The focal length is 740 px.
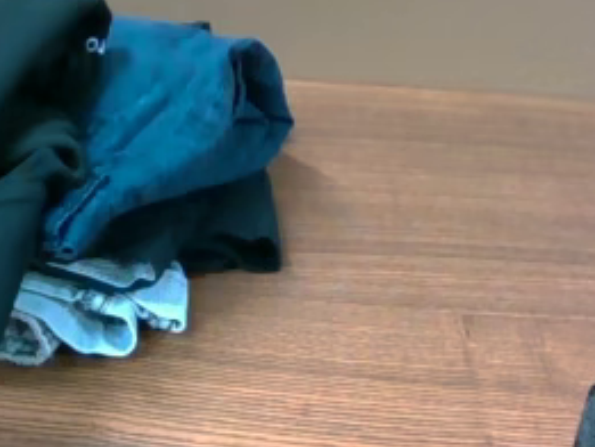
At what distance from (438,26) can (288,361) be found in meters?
0.342

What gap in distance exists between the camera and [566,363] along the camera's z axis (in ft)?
1.200

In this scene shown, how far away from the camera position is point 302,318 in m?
0.374

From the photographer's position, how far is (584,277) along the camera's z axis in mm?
423

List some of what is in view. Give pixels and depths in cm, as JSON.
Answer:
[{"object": "pale scrap", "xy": [96, 306], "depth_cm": 32.6}]

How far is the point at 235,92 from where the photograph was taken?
394 mm

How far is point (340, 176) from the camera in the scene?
491 mm

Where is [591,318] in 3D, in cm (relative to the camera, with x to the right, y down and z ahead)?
(14.7, 4.7, 39.4)

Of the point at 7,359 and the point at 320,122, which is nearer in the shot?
the point at 7,359

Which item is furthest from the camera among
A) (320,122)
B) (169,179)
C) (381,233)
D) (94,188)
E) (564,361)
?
(320,122)

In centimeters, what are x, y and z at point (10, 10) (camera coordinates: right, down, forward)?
(-13.4, -9.9, 32.6)

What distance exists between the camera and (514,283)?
411mm

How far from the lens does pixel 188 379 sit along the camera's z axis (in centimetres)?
33.4

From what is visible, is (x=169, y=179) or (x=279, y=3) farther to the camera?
(x=279, y=3)

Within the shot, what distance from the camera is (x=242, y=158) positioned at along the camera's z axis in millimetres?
401

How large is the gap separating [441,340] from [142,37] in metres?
0.229

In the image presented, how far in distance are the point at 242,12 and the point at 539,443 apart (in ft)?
1.284
